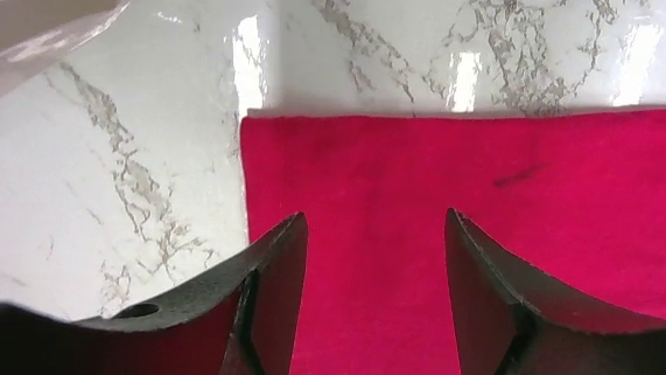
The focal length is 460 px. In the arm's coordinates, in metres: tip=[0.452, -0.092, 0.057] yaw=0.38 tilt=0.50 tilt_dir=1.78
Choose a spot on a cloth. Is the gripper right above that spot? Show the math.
Cloth: at (623, 205)
Going straight down, the gripper lands at: (366, 174)
Offset right in the image ~ 0.116 m
Offset up in the image ~ -0.022 m
Image right, in the arm's axes = (cos(yaw), sin(yaw)) = (cos(0.38), sin(0.38)) = (0.929, 0.371)
Image up, in the arm's axes = (-sin(yaw), cos(yaw)) = (-0.371, 0.929)
Move = offset right * image right + offset up * image up = 0.116 * (0.929, 0.371) + (-0.022) * (-0.371, 0.929) = (0.116, 0.023) m
Target = tip + move = (0.452, -0.092) + (0.116, 0.023) = (0.568, -0.069) m
Length of the move = sqrt(0.116**2 + 0.023**2) = 0.118 m
Lined up (within 0.02 m)? 0.118 >= 0.02, so no
